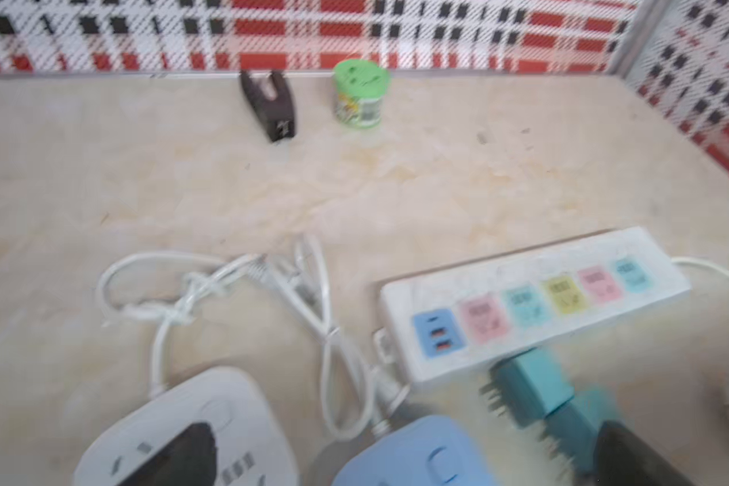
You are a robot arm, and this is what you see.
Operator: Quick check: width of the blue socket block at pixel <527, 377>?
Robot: 5.0 cm.
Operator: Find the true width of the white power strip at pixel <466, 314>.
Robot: 7.8 cm.
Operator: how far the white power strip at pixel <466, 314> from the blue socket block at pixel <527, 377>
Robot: 6.1 cm.
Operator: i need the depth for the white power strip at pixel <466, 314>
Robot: 30.8 cm.
